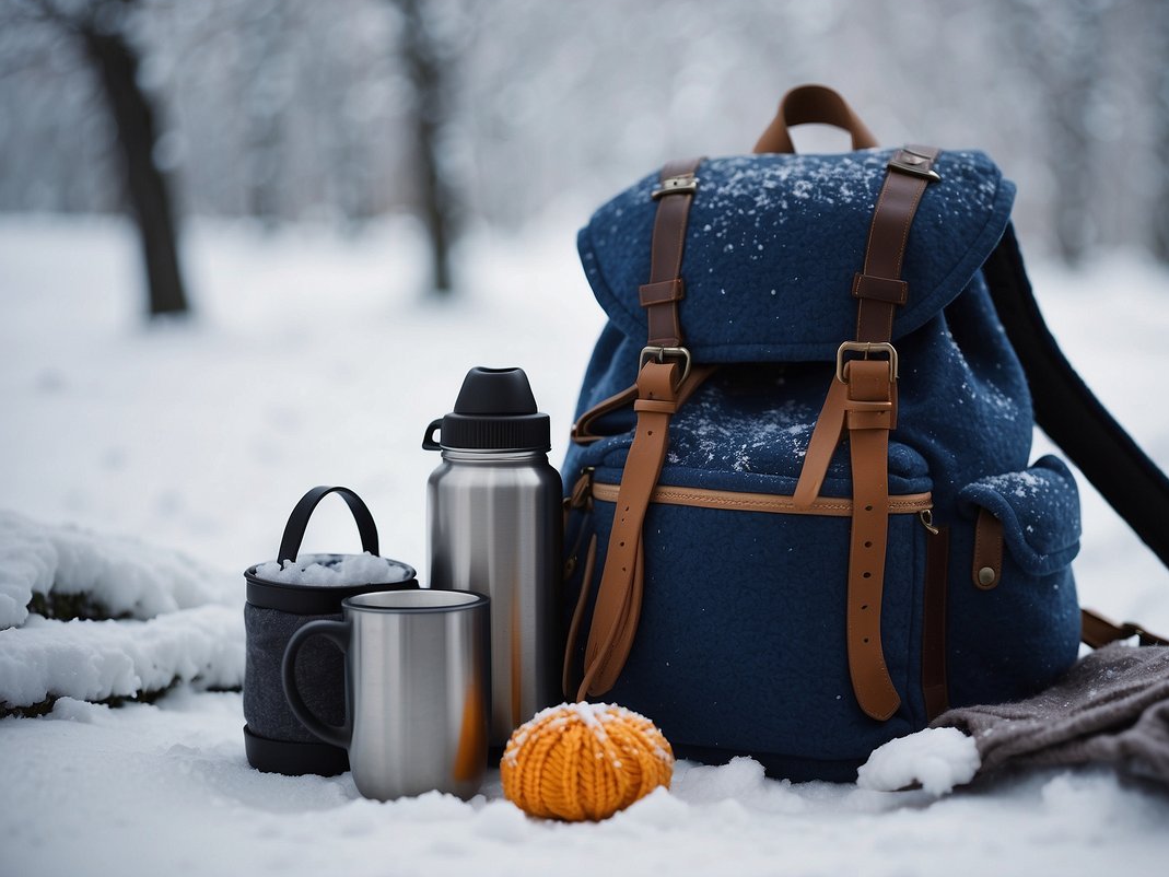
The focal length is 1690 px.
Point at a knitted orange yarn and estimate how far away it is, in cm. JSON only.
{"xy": [584, 762], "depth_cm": 93.0}
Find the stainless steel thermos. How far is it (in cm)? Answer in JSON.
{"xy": [500, 535], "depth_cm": 103.1}
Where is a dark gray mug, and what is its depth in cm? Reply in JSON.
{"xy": [406, 690], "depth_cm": 95.8}
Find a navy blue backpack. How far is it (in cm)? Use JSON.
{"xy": [834, 458], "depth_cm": 103.2}
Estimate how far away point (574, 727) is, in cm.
94.1
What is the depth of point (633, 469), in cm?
106.2
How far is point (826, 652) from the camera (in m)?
1.02
